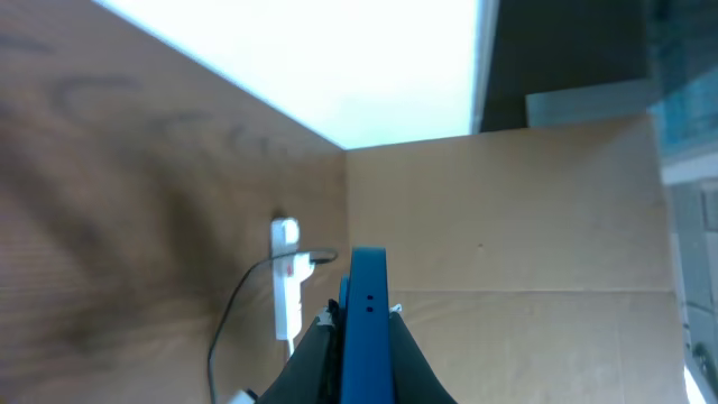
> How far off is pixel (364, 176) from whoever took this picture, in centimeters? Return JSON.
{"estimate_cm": 105.4}
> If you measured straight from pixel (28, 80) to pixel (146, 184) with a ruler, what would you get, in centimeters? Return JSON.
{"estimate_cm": 13.4}
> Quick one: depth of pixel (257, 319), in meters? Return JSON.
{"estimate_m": 0.580}
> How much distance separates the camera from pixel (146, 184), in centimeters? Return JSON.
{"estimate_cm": 39.0}
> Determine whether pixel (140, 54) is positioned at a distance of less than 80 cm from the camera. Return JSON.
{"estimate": true}
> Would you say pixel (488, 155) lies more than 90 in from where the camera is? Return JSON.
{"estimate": false}
